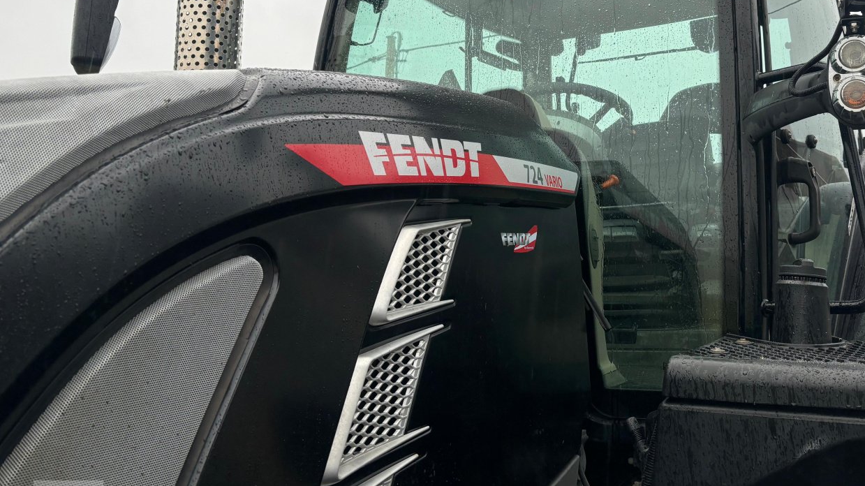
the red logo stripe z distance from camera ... 2.55 m
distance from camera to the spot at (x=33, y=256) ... 2.18 m
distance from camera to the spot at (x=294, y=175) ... 2.45 m
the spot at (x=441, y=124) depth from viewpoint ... 2.76 m
